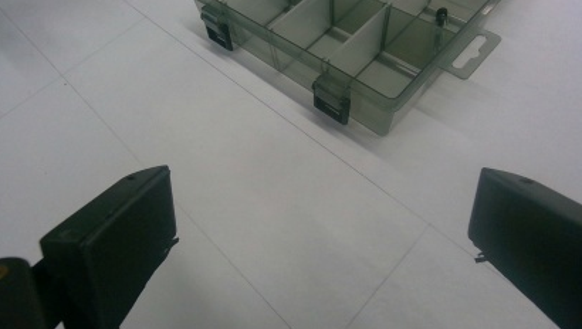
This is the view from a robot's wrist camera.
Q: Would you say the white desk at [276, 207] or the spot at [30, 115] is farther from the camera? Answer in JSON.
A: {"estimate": "spot at [30, 115]"}
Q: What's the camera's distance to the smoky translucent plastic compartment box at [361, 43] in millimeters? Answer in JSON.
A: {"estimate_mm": 200}
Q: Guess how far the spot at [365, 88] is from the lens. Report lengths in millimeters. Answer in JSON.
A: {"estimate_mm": 171}
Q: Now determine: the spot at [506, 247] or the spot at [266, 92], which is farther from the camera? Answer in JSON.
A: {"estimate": "spot at [266, 92]"}
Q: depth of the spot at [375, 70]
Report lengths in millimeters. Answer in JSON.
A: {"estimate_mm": 227}
